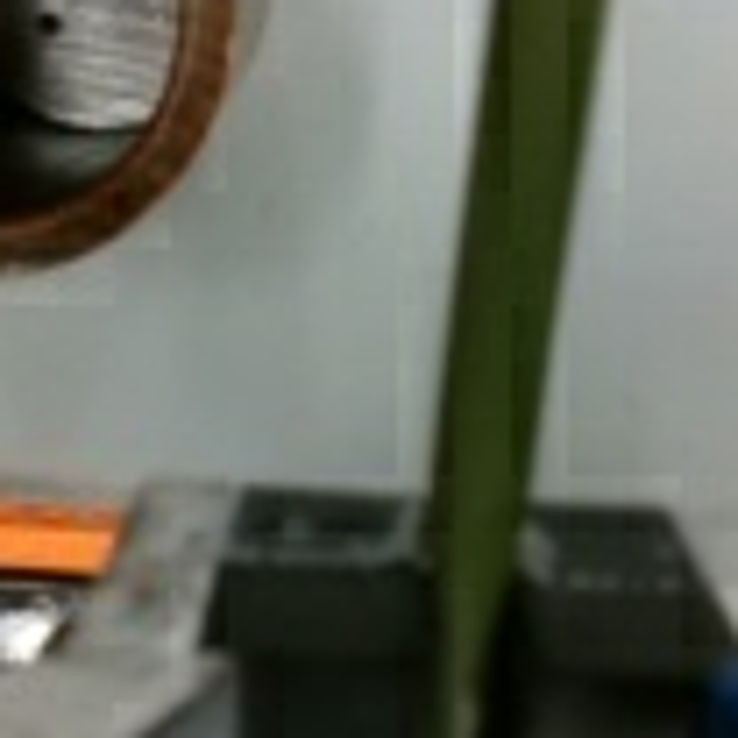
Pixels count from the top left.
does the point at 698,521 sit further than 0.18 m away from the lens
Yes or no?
Yes
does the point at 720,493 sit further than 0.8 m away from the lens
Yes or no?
No
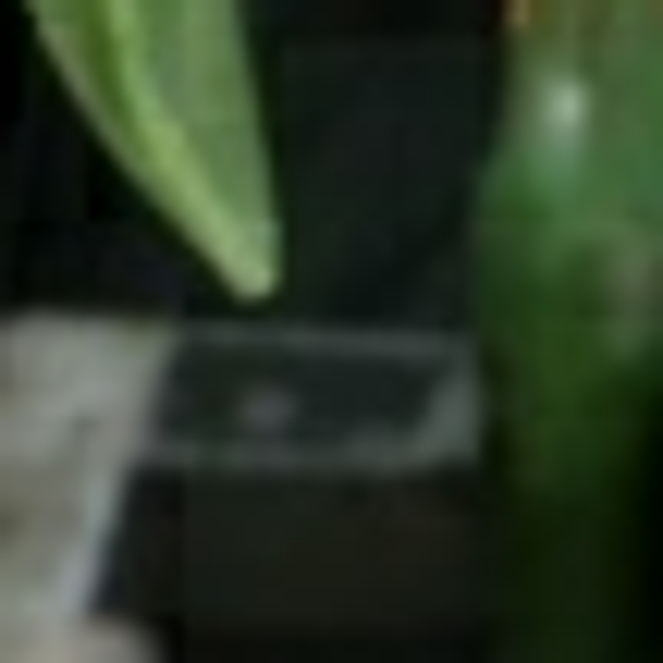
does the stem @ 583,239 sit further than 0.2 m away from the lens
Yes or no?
No
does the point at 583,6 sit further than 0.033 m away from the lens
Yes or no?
Yes
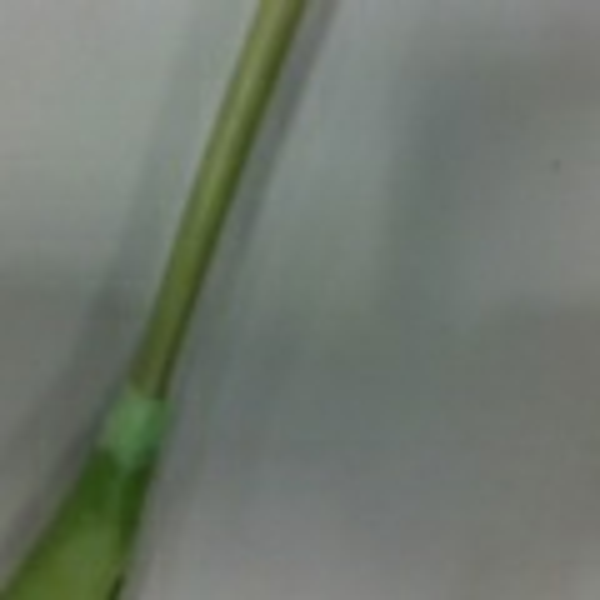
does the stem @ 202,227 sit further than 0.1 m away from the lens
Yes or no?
No
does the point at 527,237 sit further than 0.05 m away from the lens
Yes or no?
Yes
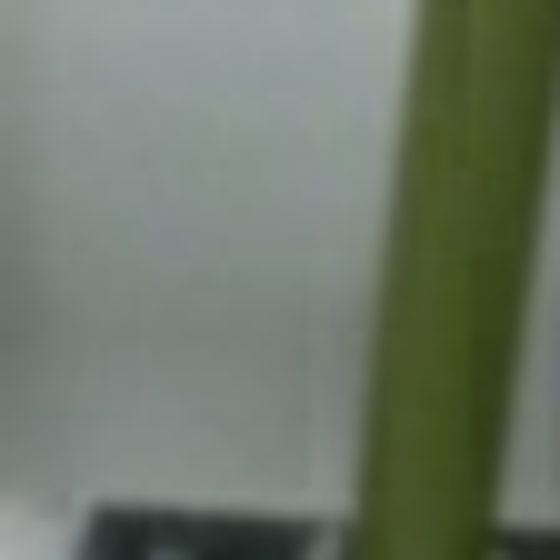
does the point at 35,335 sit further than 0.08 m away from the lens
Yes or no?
Yes
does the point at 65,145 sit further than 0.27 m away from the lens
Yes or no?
No
